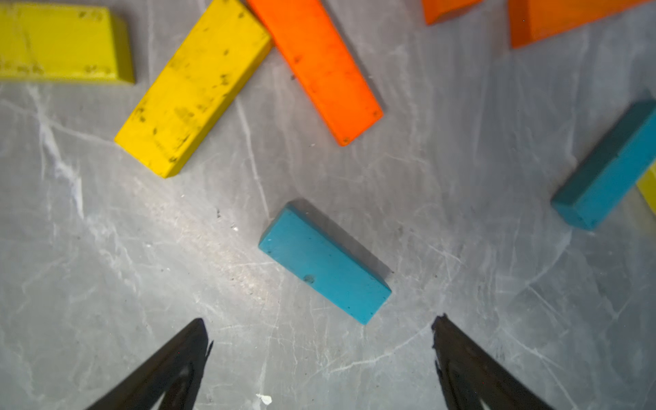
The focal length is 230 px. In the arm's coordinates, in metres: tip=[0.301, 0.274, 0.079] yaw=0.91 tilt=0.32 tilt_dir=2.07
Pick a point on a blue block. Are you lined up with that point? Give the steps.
Blue block: pixel (295, 242)
Going straight down, the gripper lands at: (311, 272)
Offset right in the picture ≈ -0.010 m
Offset up in the picture ≈ 0.019 m
Picture right, in the arm's axes = (cos(yaw), sin(yaw)) = (cos(0.91), sin(0.91)) = (0.614, 0.790)
Picture up, in the arm's axes = (-sin(yaw), cos(yaw)) = (-0.790, 0.614)
Move = offset right × picture right + offset up × picture up = -0.010 × (0.614, 0.790) + 0.019 × (-0.790, 0.614) = (-0.021, 0.004) m
New position = tip + move = (0.301, 0.274) + (-0.021, 0.004) = (0.280, 0.278) m
Length of the move = √((-0.021)² + 0.004²) = 0.021 m
Lined up (within 0.02 m)? 0.021 ≥ 0.02, so no
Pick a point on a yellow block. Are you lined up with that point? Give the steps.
Yellow block: pixel (60, 41)
Going straight down, the gripper lands at: (311, 272)
Offset right in the picture ≈ -0.117 m
Offset up in the picture ≈ 0.115 m
Picture right, in the arm's axes = (cos(yaw), sin(yaw)) = (cos(0.91), sin(0.91)) = (0.614, 0.790)
Picture up, in the arm's axes = (-sin(yaw), cos(yaw)) = (-0.790, 0.614)
Move = offset right × picture right + offset up × picture up = -0.117 × (0.614, 0.790) + 0.115 × (-0.790, 0.614) = (-0.163, -0.022) m
New position = tip + move = (0.301, 0.274) + (-0.163, -0.022) = (0.138, 0.252) m
Length of the move = √((-0.163)² + (-0.022)²) = 0.164 m
Lined up (within 0.02 m)? 0.164 ≥ 0.02, so no
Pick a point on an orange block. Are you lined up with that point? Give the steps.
Orange block: pixel (313, 49)
Going straight down, the gripper lands at: (311, 272)
Offset right in the picture ≈ 0.001 m
Offset up in the picture ≈ 0.120 m
Picture right, in the arm's axes = (cos(yaw), sin(yaw)) = (cos(0.91), sin(0.91)) = (0.614, 0.790)
Picture up, in the arm's axes = (-sin(yaw), cos(yaw)) = (-0.790, 0.614)
Move = offset right × picture right + offset up × picture up = 0.001 × (0.614, 0.790) + 0.120 × (-0.790, 0.614) = (-0.094, 0.074) m
New position = tip + move = (0.301, 0.274) + (-0.094, 0.074) = (0.207, 0.348) m
Length of the move = √((-0.094)² + 0.074²) = 0.120 m
Lined up (within 0.02 m)? 0.120 ≥ 0.02, so no
